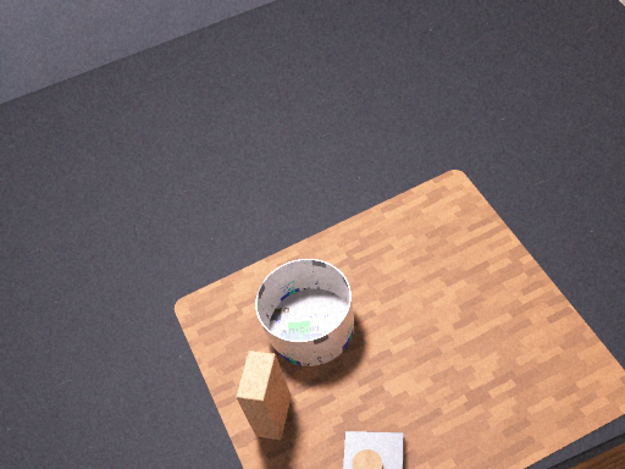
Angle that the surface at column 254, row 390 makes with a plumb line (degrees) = 90
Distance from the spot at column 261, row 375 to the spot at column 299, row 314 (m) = 0.159
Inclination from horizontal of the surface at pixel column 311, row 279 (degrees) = 86
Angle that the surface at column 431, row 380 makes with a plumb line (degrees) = 90
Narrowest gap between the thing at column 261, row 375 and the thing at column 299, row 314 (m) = 0.035
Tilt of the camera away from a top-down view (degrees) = 37
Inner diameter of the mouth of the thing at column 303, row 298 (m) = 0.105
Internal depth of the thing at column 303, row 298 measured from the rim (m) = 0.058
